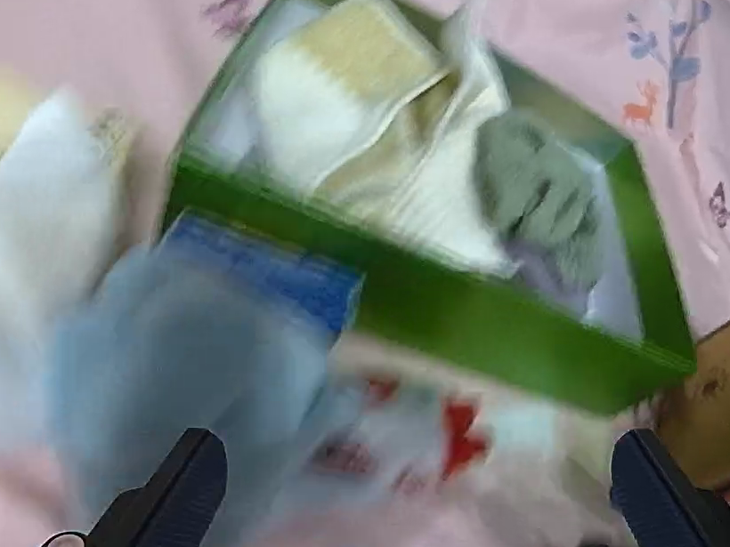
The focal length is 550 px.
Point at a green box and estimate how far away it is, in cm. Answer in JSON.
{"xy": [482, 323], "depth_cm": 23.0}
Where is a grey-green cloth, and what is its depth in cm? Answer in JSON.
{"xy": [538, 195], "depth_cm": 25.8}
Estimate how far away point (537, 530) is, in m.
0.244
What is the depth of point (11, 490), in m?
0.137
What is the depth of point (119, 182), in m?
0.173
